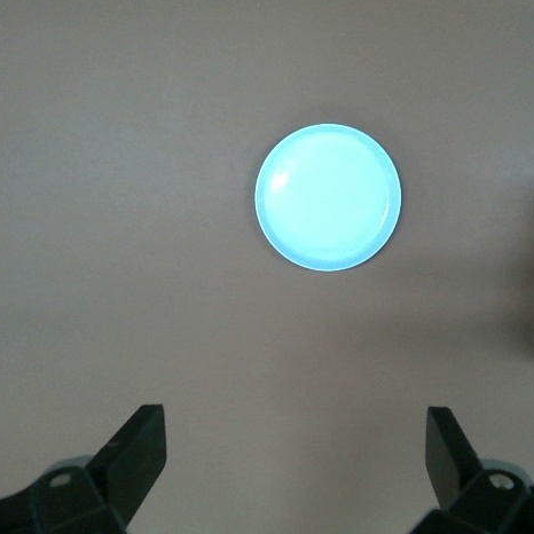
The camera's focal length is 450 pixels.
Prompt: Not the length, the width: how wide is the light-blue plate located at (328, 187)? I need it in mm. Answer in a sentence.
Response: For the light-blue plate located at (328, 187), the width is 184 millimetres.

